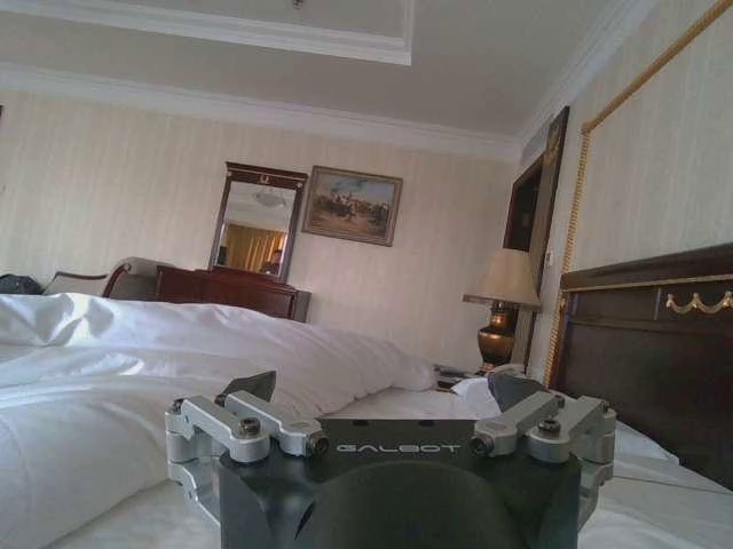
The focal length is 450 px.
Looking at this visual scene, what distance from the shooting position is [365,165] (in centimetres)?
393.4

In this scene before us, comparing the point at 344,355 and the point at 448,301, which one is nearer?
the point at 344,355

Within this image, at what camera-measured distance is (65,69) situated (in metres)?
4.050

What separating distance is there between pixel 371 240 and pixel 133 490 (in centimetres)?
335.6

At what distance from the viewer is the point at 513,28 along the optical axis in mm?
2432

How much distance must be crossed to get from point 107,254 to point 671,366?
4.296m

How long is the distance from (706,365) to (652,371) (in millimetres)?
224

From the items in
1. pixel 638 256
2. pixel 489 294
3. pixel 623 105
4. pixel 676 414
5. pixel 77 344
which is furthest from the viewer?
pixel 489 294

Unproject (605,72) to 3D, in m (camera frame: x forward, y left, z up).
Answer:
(2.185, -1.197, 1.011)

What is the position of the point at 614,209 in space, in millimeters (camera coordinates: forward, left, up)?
(1810, -1027, 276)

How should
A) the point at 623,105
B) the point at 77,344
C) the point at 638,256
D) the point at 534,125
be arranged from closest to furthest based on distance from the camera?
the point at 77,344 → the point at 638,256 → the point at 623,105 → the point at 534,125

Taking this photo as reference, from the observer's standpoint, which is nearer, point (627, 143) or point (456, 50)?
point (627, 143)

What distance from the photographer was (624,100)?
190.9 cm

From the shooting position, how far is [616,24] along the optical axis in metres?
2.118

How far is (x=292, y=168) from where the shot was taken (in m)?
3.988

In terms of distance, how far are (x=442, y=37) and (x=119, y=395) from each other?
2.684 meters

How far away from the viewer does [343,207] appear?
3.921 meters

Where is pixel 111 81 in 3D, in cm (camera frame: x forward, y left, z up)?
(411.1, 231.1, 181.7)

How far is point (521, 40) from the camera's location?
2531 millimetres

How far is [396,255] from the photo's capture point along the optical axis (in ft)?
12.682

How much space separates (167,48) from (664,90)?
10.685 feet

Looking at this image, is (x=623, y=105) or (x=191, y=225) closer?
(x=623, y=105)

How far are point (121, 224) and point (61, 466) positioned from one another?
4077 millimetres
